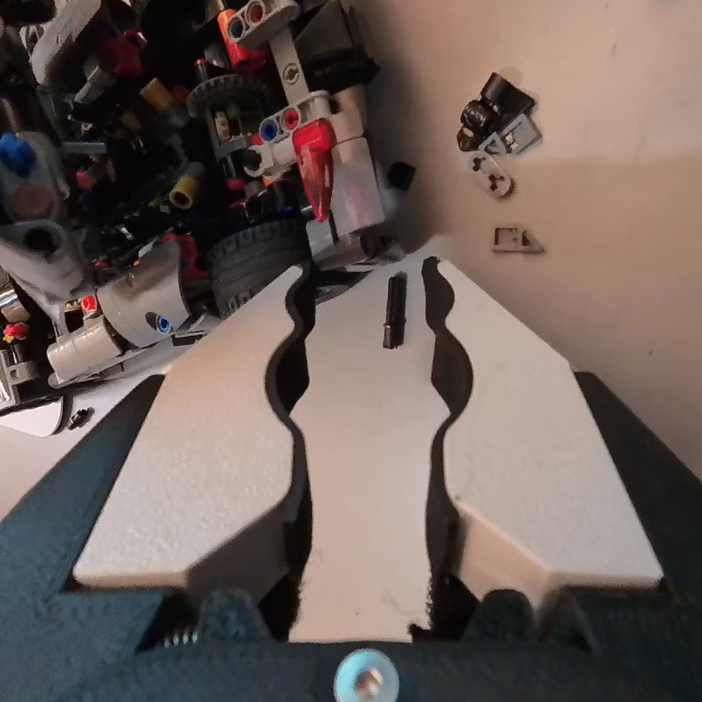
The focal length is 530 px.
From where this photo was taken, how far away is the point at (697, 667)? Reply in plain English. Roughly 2.1 inches.
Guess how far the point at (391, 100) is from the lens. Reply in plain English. Depth: 6.5 inches.
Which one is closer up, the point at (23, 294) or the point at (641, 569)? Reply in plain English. The point at (641, 569) is closer.
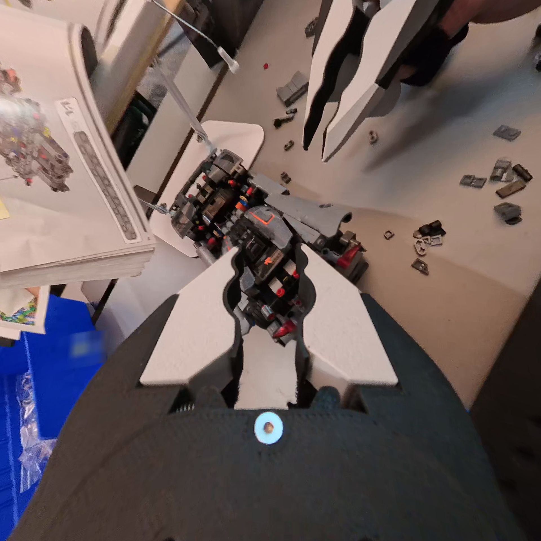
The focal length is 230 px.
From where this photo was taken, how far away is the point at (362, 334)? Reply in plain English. Roughly 3.0 inches.
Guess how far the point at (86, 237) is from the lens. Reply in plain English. Depth: 8.2 inches.
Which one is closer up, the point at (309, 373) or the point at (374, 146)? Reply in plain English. The point at (309, 373) is closer.
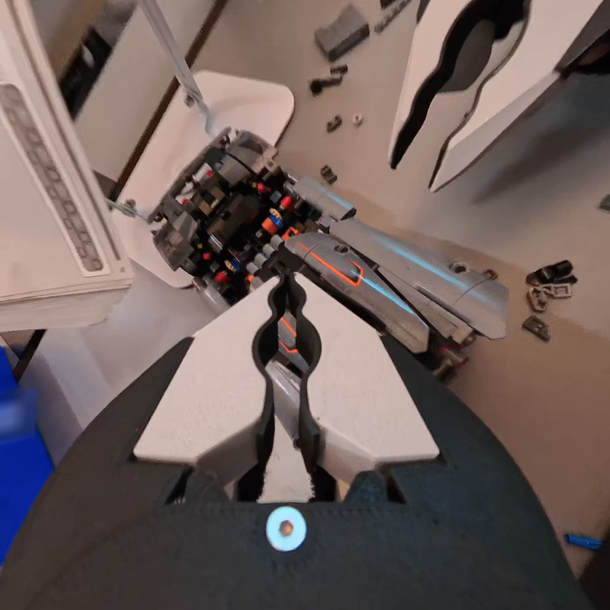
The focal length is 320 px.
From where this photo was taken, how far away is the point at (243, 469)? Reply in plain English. Roughly 2.9 inches.
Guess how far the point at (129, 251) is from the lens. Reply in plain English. Depth: 13.5 inches.
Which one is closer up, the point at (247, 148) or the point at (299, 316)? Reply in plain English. The point at (299, 316) is closer.
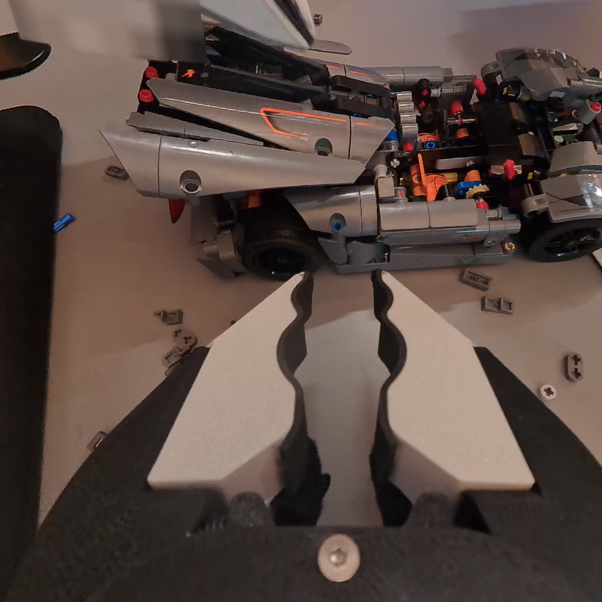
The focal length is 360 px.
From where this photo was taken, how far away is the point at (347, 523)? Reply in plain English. Roughly 6.4 inches.
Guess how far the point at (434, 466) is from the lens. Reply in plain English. Depth: 2.4 inches.
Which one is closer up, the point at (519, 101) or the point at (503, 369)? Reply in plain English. The point at (503, 369) is closer.
